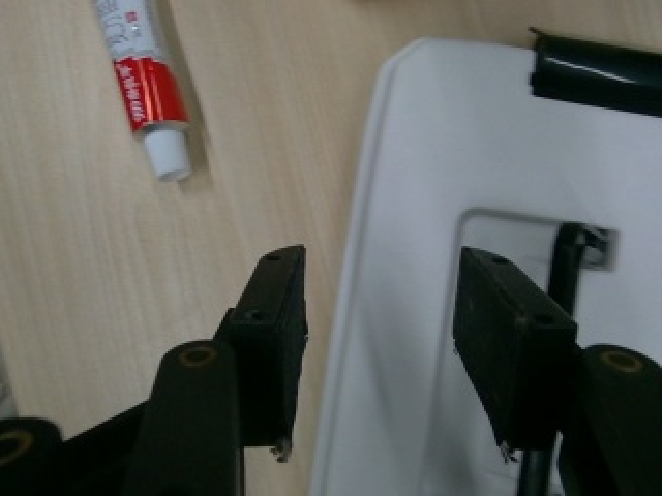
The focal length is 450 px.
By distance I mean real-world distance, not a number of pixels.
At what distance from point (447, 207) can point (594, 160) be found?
2.22 inches

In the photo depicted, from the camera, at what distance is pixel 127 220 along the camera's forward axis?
18.7cm

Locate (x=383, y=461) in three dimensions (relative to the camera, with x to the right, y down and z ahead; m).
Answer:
(0.021, 0.086, 0.179)

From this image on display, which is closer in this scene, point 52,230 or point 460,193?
point 460,193

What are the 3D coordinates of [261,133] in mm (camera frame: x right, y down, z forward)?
(-29, -48, 188)

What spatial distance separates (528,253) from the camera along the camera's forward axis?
16.3 centimetres

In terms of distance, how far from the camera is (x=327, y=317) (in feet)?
0.62

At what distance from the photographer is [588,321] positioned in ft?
0.53

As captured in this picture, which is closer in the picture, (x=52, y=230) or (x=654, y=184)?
(x=654, y=184)

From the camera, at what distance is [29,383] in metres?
0.19

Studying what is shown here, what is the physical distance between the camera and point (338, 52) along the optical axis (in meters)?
0.19

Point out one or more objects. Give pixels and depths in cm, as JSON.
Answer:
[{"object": "lid", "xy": [478, 145], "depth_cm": 16.1}]

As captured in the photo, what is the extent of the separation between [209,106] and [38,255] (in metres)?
0.09

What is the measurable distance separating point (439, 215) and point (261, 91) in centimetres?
9.1

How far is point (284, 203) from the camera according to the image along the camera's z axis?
188mm

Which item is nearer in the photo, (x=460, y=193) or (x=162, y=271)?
(x=460, y=193)

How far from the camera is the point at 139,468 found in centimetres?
5.0

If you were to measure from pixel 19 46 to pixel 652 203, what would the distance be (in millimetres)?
257
